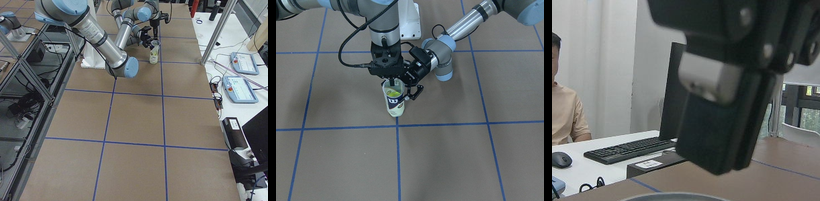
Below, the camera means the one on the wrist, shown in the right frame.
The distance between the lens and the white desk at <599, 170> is 106 cm.
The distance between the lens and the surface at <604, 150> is 122 cm.
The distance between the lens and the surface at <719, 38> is 10 cm.
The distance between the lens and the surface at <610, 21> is 245 cm.
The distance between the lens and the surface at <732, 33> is 10 cm.
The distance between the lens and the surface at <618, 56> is 241 cm.
